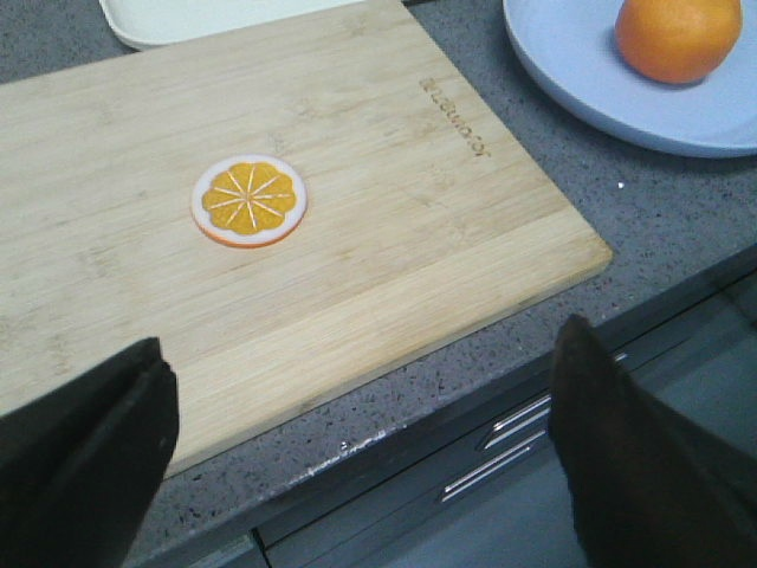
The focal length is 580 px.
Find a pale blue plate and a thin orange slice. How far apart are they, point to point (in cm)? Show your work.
Pale blue plate: pixel (563, 42), depth: about 41.4 cm
Thin orange slice: pixel (248, 198), depth: about 29.5 cm
Offset across the image: about 23.2 cm
Depth offset = 41.4 - 29.5 = 11.9 cm
Distance = sqrt(offset across the image^2 + depth offset^2) = sqrt(23.2^2 + 11.9^2) = 26.1 cm
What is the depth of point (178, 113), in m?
0.33
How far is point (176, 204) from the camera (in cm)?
29.3
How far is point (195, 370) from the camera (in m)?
0.25
